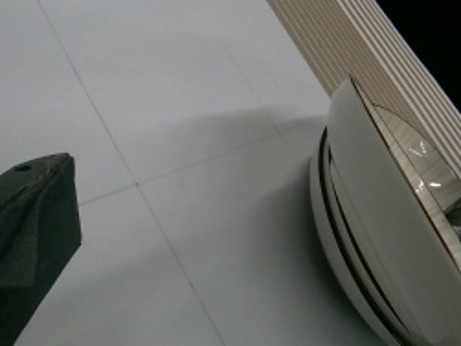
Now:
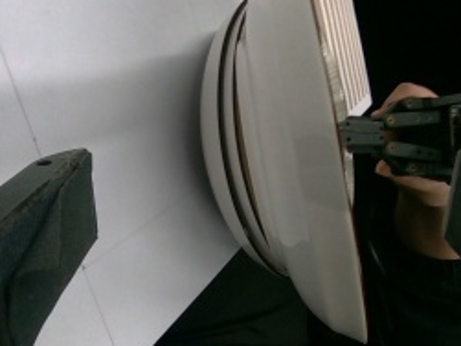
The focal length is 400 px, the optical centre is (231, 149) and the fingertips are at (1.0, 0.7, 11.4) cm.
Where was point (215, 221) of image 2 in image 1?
[363, 332]
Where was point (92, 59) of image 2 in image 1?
[220, 210]
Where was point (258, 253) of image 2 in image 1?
out of view
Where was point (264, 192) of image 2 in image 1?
[390, 288]
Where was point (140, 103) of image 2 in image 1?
[263, 235]
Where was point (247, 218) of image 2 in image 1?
[390, 321]
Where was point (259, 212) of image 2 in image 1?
[397, 312]
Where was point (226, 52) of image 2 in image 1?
[324, 172]
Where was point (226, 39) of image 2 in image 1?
[321, 162]
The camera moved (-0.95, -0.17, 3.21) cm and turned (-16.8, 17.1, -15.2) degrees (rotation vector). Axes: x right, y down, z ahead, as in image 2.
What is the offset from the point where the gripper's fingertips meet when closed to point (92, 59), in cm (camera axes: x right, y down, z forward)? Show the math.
Match in image 1: (220, 210)
Lens distortion: small
Corrected for the turn = (220, 210) rotated by (16.8, -17.1, 15.2) degrees = (96, 70)
Shift in y = 70 - 59 = 11 px
Pixels from centre = 70 - 149 = -79 px
Depth = (focal length * move down - pixels from centre * move ahead) / shift = (400 * (-0.17) - (-79) * 3.21) / 11 = (-68 - (-253.59)) / 11 = 185.59 / 11 = 16.9 cm
Right of the camera = (x - centre x) * depth / focal length = (92 - 231) * 16.9 / 400 = -5.9 cm
Down from the camera = (y - centre y) * depth / focal length = (59 - 149) * 16.9 / 400 = -3.8 cm
Offset = (right, down, depth) - fingertips = (-5.9, -3.8, 16.9) - (1.0, 0.7, 11.4) = (-6.9, -4.5, 5.5) cm
Between the fingers? no
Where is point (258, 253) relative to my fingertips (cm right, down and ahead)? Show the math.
Match in image 1: out of view, so can't triangulate
Depth by eye ~ 19.7 cm
Right of the camera = (x - centre x) * depth / focal length = (258 - 231) * 19.7 / 400 = 1.3 cm
Down from the camera = (y - centre y) * depth / focal length = (253 - 149) * 19.7 / 400 = 5.1 cm
Offset = (right, down, depth) - fingertips = (1.3, 5.1, 19.7) - (1.0, 0.7, 11.4) = (0.3, 4.4, 8.3) cm
Between the fingers? no
